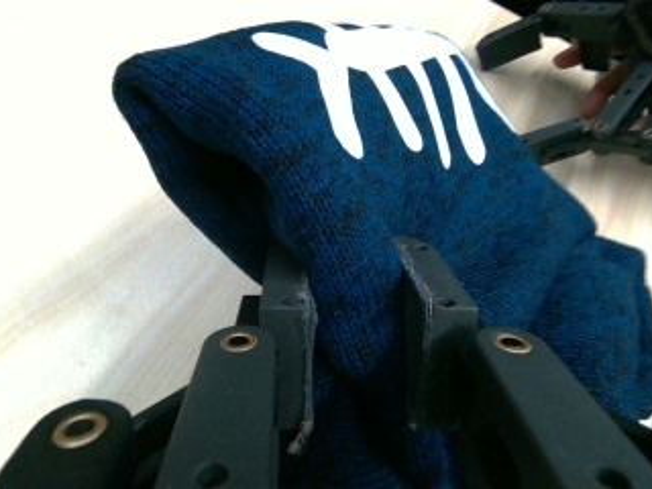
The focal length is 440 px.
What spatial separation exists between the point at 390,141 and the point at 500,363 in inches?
2.77

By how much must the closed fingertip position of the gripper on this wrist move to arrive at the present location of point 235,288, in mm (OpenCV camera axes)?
(-44, 11, 74)

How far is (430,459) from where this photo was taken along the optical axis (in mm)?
89

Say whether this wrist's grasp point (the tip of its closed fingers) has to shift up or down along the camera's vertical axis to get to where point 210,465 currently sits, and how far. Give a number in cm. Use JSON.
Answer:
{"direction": "down", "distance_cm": 1.6}

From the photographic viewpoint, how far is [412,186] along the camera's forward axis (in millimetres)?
128

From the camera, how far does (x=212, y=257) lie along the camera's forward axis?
7.57 inches

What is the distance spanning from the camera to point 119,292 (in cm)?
17.4

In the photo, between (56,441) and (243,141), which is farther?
(243,141)

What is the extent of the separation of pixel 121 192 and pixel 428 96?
138mm

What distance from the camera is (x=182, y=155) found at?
0.096m

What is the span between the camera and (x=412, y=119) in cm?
13.9

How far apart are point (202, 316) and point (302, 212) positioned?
108mm

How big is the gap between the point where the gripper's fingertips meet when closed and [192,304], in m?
0.091

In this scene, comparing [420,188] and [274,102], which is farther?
[420,188]

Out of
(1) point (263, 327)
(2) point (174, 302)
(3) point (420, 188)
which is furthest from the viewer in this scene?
(2) point (174, 302)

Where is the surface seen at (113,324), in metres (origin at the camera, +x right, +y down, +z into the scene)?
(-0.082, 0.031, 0.167)

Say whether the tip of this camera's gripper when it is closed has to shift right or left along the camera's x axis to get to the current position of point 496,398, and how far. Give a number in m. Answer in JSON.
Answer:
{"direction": "right", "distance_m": 0.018}

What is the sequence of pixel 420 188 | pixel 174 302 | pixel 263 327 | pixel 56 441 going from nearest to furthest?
pixel 56 441 → pixel 263 327 → pixel 420 188 → pixel 174 302

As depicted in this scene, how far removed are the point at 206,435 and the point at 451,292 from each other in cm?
4.9

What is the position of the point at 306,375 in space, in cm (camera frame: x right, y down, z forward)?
(-0.4, 2.4, 8.1)

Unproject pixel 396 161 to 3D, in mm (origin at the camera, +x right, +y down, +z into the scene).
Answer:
(19, -22, 119)

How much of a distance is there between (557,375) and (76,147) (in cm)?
21.5

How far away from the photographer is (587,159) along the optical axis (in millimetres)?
295

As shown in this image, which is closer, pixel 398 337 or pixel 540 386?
pixel 540 386

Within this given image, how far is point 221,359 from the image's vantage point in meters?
0.065

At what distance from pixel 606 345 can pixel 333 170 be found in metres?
0.102

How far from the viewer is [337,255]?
0.283 ft
